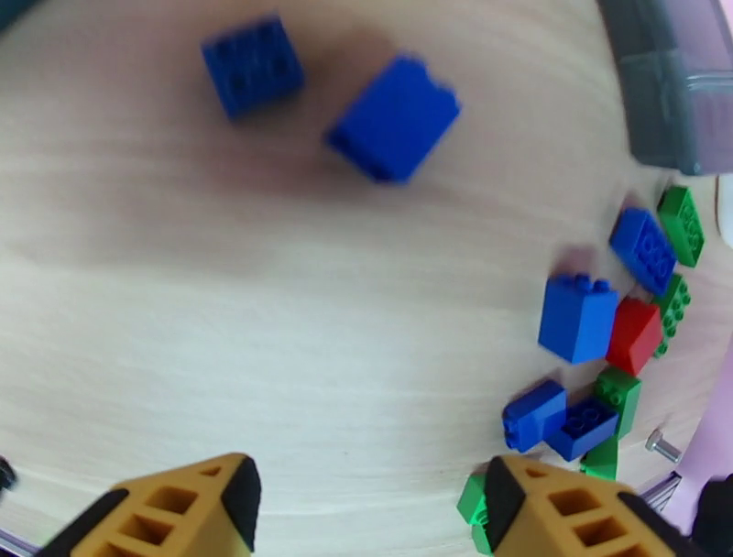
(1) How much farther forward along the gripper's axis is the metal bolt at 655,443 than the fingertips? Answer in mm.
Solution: 125
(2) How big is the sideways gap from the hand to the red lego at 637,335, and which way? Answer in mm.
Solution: 169 right
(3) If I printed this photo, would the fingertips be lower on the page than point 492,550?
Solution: no
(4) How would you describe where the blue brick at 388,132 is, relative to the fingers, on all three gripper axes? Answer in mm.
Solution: 4 right / 74 up / 76 forward
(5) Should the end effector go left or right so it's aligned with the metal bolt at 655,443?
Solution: right
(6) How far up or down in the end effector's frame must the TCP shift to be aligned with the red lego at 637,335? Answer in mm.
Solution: 34 down
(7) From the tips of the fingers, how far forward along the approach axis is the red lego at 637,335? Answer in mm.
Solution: 102
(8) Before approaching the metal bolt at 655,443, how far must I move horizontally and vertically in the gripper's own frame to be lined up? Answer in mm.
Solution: 310 right / 203 down
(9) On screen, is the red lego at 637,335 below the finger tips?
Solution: no
